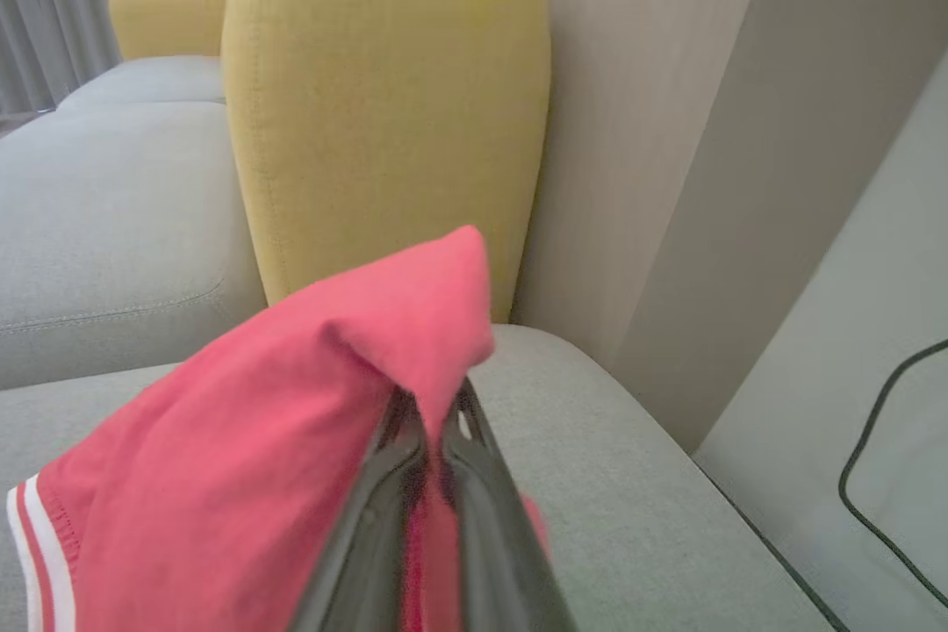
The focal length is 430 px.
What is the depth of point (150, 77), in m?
1.55
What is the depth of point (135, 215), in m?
0.59
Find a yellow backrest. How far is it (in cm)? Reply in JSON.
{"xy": [384, 131], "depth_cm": 37.6}
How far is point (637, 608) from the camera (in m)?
0.22
